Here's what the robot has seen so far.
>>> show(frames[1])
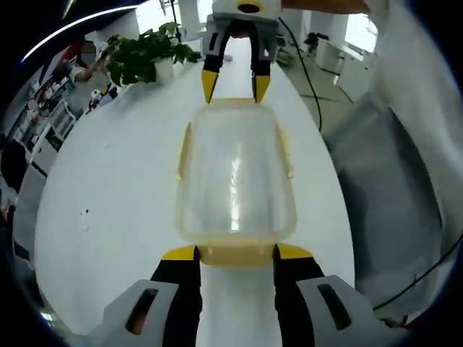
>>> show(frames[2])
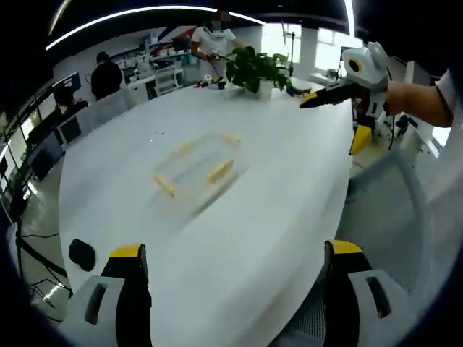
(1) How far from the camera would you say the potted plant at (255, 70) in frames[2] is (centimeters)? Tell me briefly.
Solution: 62.3 cm, roughly.
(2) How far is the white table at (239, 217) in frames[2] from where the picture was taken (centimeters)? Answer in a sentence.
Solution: It's roughly 27.7 cm from the lens.
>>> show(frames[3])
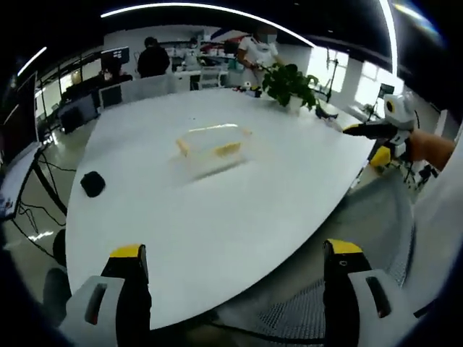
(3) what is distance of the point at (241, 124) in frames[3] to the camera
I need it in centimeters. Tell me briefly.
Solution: Maybe 60.7 cm.
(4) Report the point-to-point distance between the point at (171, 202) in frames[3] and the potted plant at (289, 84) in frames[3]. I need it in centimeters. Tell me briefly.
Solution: Roughly 79.4 cm in a straight line.
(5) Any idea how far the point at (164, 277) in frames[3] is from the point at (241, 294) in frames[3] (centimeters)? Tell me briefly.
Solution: Just about 12.2 cm.
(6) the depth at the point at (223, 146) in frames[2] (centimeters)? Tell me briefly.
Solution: Looks like 43.5 cm.
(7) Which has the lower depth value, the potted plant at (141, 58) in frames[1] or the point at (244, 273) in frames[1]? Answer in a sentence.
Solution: The point at (244, 273) in frames[1] is the nearer one.
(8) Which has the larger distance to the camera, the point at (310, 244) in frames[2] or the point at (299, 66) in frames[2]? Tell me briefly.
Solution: The point at (299, 66) in frames[2], I'd say.
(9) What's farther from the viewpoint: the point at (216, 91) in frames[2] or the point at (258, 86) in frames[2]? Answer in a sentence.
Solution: That's the point at (216, 91) in frames[2].
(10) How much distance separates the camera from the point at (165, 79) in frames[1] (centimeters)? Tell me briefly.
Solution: 48.0 cm or so.
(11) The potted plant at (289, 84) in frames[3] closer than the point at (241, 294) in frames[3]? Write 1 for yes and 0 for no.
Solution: 0
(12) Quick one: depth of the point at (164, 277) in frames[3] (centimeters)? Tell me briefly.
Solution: Somewhere near 18.0 cm.
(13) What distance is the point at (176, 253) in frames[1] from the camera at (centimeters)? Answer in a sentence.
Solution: Its depth is about 8.7 cm.
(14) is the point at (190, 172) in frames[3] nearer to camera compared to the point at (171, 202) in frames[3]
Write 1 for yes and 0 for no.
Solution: 0
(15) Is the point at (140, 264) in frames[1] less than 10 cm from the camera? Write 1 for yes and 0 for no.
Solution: 0
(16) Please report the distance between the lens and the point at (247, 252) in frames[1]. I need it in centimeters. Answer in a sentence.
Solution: It's about 10.8 cm away.
